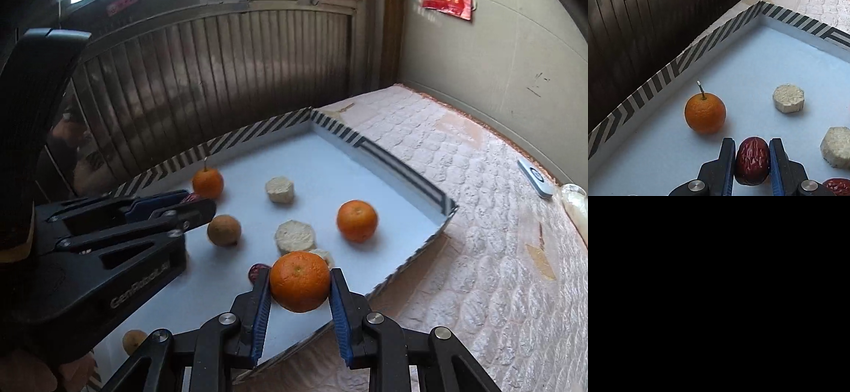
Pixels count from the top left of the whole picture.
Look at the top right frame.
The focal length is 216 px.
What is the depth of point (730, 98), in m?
0.198
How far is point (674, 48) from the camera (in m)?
0.407
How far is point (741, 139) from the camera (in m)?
0.173
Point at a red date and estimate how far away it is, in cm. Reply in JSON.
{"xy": [752, 161], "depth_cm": 10.7}
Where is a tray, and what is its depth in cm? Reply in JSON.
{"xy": [838, 41], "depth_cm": 23.5}
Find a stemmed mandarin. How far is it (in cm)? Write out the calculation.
Pixel: (705, 113)
Endpoints: (689, 99), (722, 127)
Size in the image = √((722 − 689)² + (127 − 99)²) = 43 px
Physical size ≈ 3.3 cm
Distance from the camera = focal length × physical size / size in the image = 216 × 3.3 / 43 = 16.6 cm
